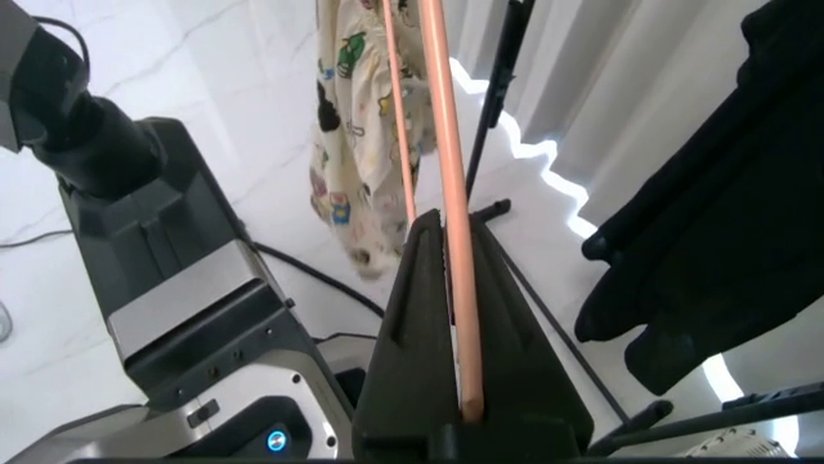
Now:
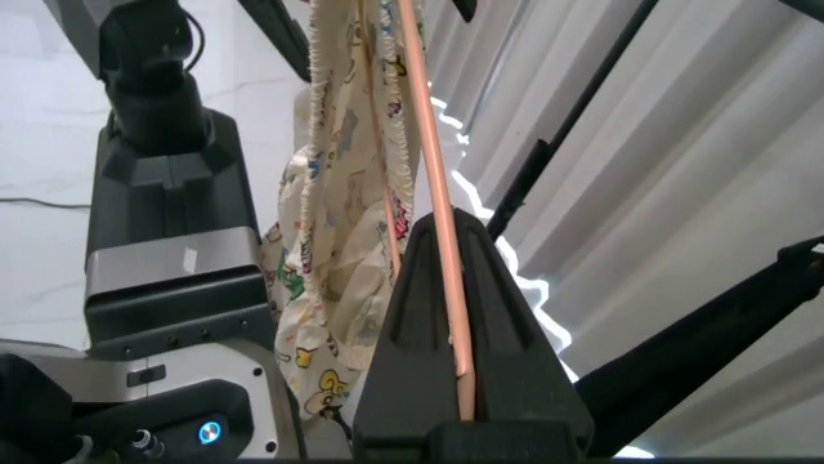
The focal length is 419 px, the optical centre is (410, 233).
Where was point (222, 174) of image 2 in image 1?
[190, 190]
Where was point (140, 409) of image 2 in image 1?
[211, 440]
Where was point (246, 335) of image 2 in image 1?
[275, 345]
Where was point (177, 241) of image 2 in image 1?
[176, 280]
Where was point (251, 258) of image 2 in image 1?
[251, 271]
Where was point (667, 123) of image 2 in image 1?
out of view
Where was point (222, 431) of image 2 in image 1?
[286, 437]
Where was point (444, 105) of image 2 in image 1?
out of view
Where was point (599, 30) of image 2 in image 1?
out of view
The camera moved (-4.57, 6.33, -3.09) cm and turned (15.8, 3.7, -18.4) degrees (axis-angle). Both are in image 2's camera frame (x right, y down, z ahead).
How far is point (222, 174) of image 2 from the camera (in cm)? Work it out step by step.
Same point in image 1: (190, 190)
Lens distortion: small
With the camera's turn undone = (190, 190) rotated by (-15.8, -3.7, 18.4) degrees = (165, 231)
Parallax in x = 165 - 222 = -57 px
Pixels from centre = 165 - 410 = -245 px
Depth = (focal length · move right - pixels from centre · move ahead) / parallax = (419 · (-4.57) - (-245) · (-3.09)) / (-57) = (-1914.83 - 757.05) / (-57) = -2671.88 / (-57) = 46.9 cm
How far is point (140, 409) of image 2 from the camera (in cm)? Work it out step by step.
Same point in image 1: (211, 440)
Lens distortion: small
With the camera's turn undone = (211, 440) rotated by (-15.8, -3.7, 18.4) degrees = (47, 519)
Parallax in y = 519 - 409 = 110 px
Pixels from centre = 519 - 233 = 286 px
Depth = (focal length · move down - pixels from centre · move ahead) / parallax = (419 · 6.33 - 286 · (-3.09)) / 110 = (2652.27 - (-883.74)) / 110 = 3536.01 / 110 = 32.1 cm
